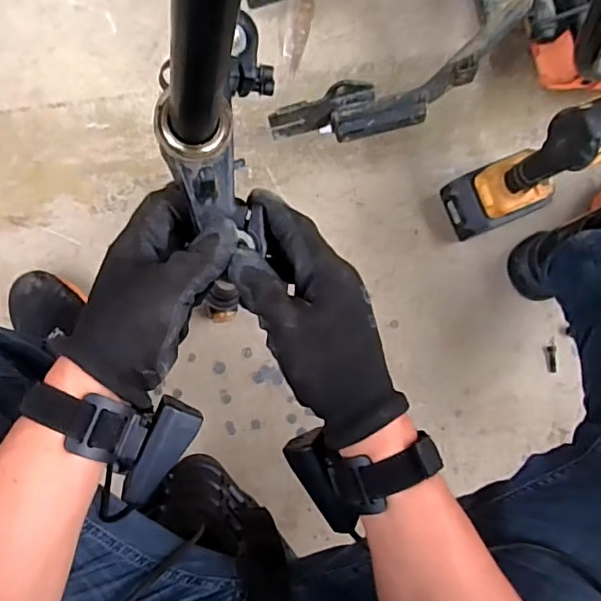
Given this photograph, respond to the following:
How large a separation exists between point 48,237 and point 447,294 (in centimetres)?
54.0

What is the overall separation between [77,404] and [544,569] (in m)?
0.33

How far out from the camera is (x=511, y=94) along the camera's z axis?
33.16 inches

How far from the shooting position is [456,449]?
2.417 ft

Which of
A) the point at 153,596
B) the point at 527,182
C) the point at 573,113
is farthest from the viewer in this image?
the point at 527,182

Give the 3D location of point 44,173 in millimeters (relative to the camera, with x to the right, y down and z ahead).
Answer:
(-337, -163, 689)

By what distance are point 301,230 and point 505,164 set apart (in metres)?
0.44

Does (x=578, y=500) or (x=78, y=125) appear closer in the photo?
(x=578, y=500)

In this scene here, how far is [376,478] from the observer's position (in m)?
0.31

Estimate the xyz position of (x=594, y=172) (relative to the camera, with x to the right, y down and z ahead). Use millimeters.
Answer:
(406, -172, 837)

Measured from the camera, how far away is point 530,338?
0.79 metres

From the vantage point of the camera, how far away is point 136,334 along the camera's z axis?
29.4 cm

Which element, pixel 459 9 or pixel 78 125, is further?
pixel 459 9

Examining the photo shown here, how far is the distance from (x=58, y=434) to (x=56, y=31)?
0.65 metres

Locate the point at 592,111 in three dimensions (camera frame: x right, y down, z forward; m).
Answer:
(0.259, -0.166, 0.545)

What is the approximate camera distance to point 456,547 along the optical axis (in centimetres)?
29.8

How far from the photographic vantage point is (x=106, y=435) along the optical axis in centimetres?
28.4

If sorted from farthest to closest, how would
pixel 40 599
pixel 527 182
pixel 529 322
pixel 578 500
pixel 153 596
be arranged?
pixel 529 322, pixel 527 182, pixel 578 500, pixel 153 596, pixel 40 599

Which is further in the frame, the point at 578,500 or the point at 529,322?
the point at 529,322

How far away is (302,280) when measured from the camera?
340 mm

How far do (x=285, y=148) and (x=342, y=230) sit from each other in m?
0.14

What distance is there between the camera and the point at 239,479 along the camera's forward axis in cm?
67.6

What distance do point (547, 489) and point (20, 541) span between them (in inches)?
14.34
